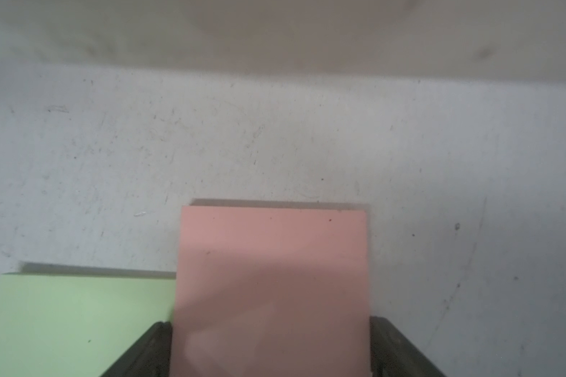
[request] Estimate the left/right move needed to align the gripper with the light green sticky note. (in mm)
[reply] left 81
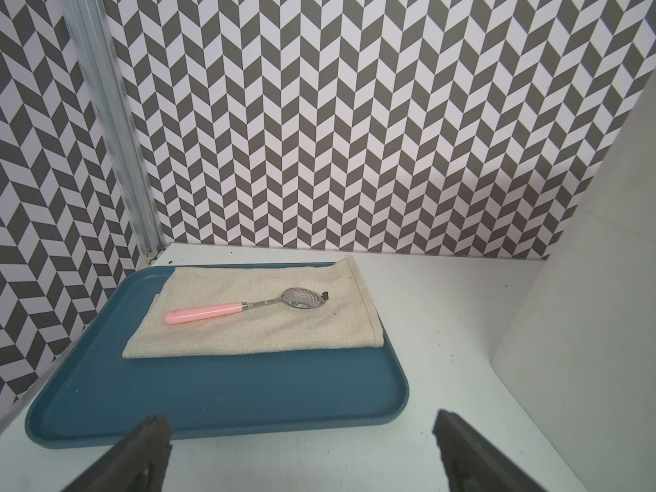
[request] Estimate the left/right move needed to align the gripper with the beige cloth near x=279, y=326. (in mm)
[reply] left 10
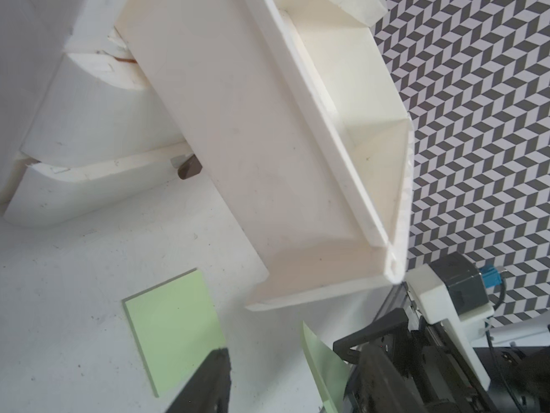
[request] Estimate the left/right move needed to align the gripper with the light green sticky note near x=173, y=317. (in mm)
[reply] left 104
